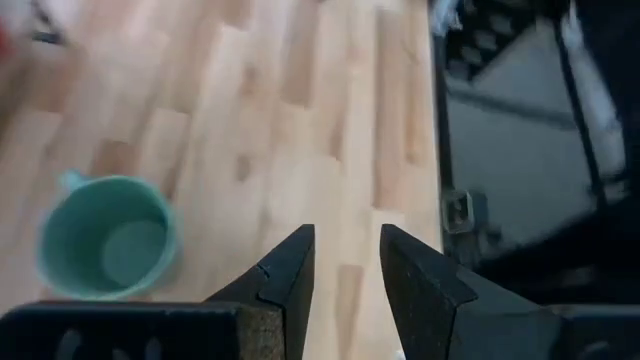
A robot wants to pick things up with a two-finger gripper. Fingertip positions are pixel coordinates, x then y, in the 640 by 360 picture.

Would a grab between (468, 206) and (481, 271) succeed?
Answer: No

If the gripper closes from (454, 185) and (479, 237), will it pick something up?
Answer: No

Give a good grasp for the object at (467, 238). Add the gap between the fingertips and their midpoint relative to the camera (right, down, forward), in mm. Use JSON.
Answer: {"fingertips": [[445, 201], [499, 244]], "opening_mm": 85, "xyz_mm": [184, 49, 395]}

